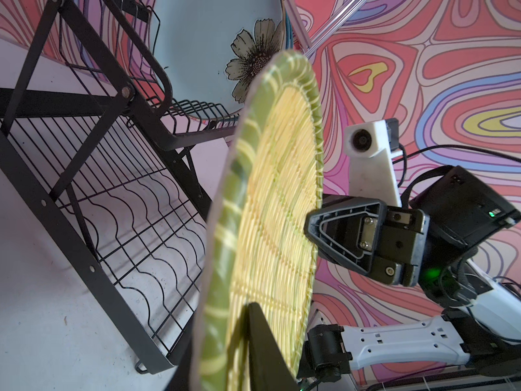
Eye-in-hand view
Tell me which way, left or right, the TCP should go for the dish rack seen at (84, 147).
left
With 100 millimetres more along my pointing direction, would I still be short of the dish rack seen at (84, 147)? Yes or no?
yes
